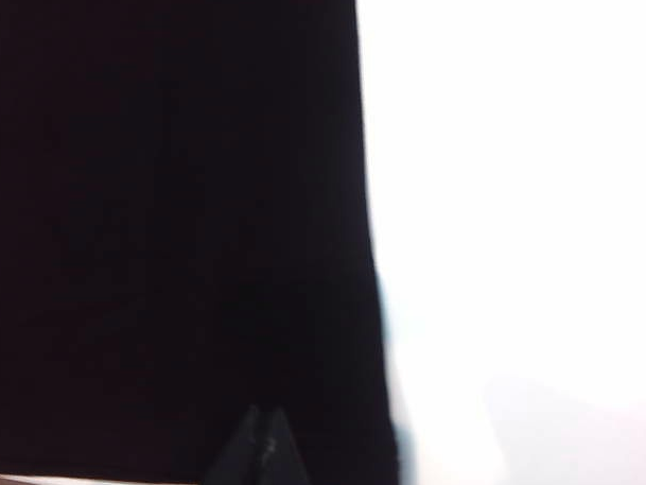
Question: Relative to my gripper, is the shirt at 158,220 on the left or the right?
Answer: Left

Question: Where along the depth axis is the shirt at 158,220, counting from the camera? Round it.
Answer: 0.24m

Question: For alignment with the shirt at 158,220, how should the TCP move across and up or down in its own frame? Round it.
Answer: 0.07m to the left and 0.03m down

